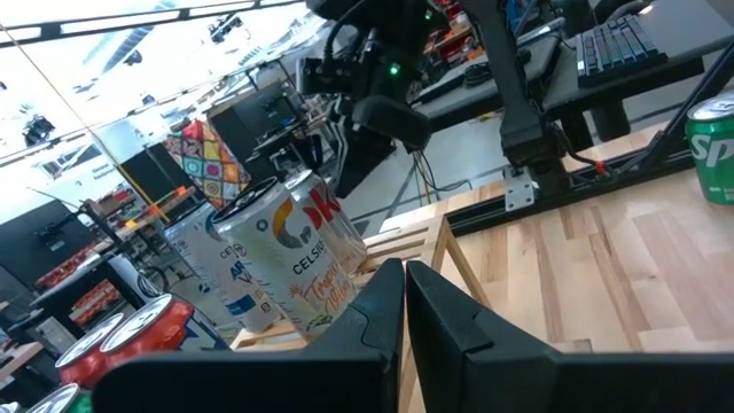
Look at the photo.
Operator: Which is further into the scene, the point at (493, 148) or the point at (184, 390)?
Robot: the point at (493, 148)
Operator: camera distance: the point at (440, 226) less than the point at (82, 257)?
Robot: yep
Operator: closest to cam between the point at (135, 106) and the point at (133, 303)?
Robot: the point at (133, 303)
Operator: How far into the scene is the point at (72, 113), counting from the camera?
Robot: 4.30 m
